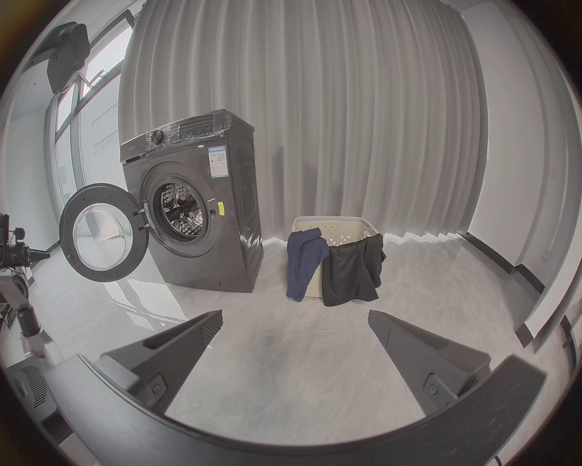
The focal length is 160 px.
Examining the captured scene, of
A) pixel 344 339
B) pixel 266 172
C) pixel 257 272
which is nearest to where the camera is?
pixel 344 339

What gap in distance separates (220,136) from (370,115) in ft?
3.173

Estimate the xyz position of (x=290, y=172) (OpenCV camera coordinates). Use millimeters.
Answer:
(-4, -408, 1028)

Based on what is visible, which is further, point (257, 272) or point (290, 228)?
point (290, 228)

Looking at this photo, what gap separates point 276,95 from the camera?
2.617 ft

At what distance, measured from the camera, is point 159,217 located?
633 mm

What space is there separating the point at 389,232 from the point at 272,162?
3.703 ft

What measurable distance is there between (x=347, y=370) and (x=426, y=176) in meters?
1.441

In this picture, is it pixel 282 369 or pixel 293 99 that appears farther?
pixel 293 99

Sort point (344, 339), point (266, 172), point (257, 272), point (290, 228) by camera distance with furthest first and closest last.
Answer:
point (290, 228) → point (266, 172) → point (257, 272) → point (344, 339)

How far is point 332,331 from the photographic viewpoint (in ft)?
1.952

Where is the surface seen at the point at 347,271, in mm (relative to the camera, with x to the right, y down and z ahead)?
(228, 159, 615)

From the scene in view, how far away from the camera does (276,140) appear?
940 mm

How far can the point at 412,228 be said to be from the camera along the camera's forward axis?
1241 millimetres

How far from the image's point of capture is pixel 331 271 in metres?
0.629

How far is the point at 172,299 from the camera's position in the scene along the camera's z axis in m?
0.723

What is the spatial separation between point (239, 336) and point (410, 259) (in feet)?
3.981

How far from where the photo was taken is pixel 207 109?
2.672ft

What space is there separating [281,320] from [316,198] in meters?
0.794

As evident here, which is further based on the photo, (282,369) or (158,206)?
(158,206)

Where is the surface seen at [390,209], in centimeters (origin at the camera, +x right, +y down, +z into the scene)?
(76.6, -18.3, 109.8)

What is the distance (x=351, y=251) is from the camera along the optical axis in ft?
1.960

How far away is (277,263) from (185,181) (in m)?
0.721
